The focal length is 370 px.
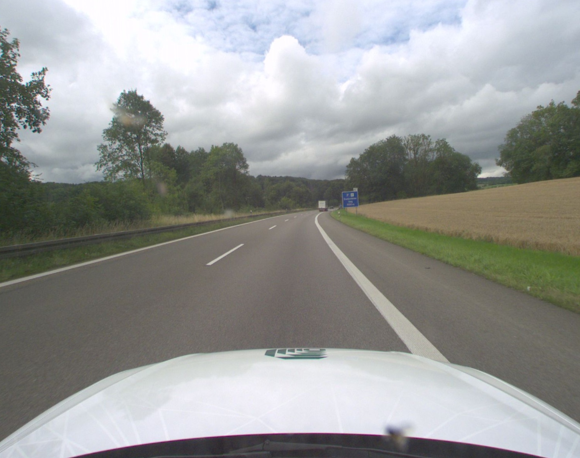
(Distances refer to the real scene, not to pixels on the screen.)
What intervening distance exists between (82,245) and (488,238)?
1975 cm

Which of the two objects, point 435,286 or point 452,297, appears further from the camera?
point 435,286

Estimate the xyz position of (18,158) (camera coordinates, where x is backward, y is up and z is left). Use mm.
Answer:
(-17200, 3258, 12695)

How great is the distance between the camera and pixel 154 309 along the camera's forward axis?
5.81 m

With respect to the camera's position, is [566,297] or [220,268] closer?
[566,297]

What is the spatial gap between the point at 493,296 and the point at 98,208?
17.8 metres

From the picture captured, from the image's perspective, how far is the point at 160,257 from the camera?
1239 centimetres

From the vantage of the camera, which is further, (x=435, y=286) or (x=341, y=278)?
(x=341, y=278)

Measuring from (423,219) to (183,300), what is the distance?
119ft

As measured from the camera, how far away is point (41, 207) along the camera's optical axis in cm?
1652

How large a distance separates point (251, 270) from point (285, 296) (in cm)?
290

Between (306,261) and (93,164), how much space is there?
165ft

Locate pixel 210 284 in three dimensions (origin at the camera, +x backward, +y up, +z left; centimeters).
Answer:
(-779, -112, 166)

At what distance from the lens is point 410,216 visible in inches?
1742

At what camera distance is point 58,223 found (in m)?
15.4

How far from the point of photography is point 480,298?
6.25m

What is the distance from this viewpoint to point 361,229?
25.4 m

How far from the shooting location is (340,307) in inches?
228

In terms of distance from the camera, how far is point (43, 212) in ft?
53.3

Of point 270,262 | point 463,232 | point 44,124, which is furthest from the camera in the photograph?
point 463,232

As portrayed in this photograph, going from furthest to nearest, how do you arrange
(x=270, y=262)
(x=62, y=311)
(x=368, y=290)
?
(x=270, y=262) > (x=368, y=290) > (x=62, y=311)

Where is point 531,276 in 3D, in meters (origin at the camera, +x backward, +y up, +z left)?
(-7.23, -0.89, -4.64)

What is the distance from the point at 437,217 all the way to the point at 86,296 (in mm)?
36781
